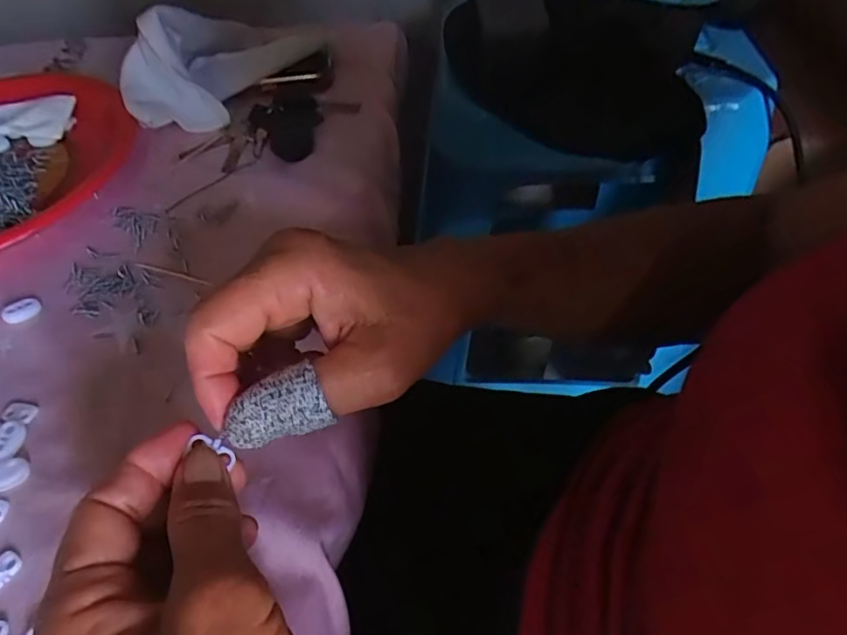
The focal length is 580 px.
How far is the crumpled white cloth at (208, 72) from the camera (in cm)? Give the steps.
Edge pixels: (136, 18), (321, 47)
Real span ≈ 15.8 cm
Span in the image = sqrt((321 - 136)^2 + (47 - 18)^2) = 187 px
Depth = focal length * real span / span in the image = 580 * 15.8 / 187 = 49.0 cm
